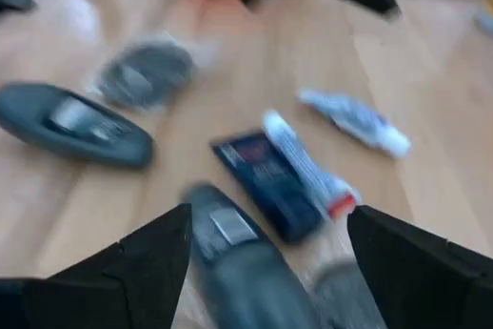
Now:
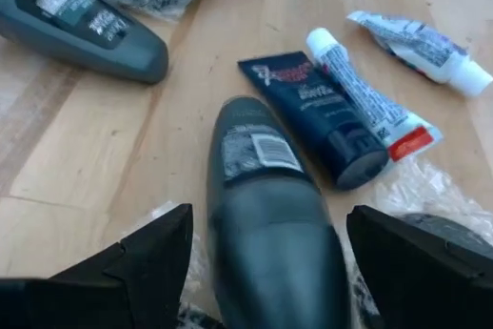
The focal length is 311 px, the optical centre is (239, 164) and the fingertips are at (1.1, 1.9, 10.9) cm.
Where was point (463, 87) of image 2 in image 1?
[390, 151]
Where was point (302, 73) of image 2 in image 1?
[259, 151]
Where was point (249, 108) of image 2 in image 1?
[211, 194]
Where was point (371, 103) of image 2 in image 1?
[311, 175]
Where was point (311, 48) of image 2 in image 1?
[266, 129]
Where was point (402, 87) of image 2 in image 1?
[343, 152]
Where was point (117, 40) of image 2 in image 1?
[115, 141]
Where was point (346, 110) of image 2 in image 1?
[290, 183]
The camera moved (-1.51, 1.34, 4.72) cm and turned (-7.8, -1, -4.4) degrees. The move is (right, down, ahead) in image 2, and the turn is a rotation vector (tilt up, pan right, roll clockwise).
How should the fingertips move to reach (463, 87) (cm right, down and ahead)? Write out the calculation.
In image 1: (390, 151)
Lens distortion: small
Without the rotation = (390, 151) rotated by (7.8, 1, 4.4) degrees = (401, 120)
Parallax in x = 401 - 463 = -62 px
Pixels from centre = 401 - 239 = 162 px
Depth = (focal length * move right - pixels from centre * move ahead) / parallax = (311 * (-1.51) - 162 * 4.72) / (-62) = (-469.61 - 764.64) / (-62) = -1234.25 / (-62) = 19.9 cm
Right of the camera: about 14.5 cm
Down from the camera: about -5.0 cm
Offset = (right, down, depth) - fingertips = (14.5, -5.0, 19.9) - (1.1, 1.9, 10.9) = (13.4, -6.9, 9.0) cm
Would the fingertips close on that exact spot? no
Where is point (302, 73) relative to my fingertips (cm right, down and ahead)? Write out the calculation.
In image 1: (259, 151)
Lens distortion: small
Without the rotation = (259, 151) rotated by (7.8, 1, 4.4) degrees = (267, 110)
Parallax in y = 110 - 73 = 37 px
Pixels from centre = 110 - 164 = -54 px
Depth = (focal length * move down - pixels from centre * move ahead) / parallax = (311 * 1.34 - (-54) * 4.72) / 37 = (416.74 - (-254.88)) / 37 = 671.62 / 37 = 18.2 cm
Right of the camera = (x - centre x) * depth / focal length = (302 - 239) * 18.2 / 311 = 3.7 cm
Down from the camera = (y - centre y) * depth / focal length = (73 - 164) * 18.2 / 311 = -5.3 cm
Offset = (right, down, depth) - fingertips = (3.7, -5.3, 18.2) - (1.1, 1.9, 10.9) = (2.6, -7.2, 7.3) cm
Would the fingertips close on that exact spot? no
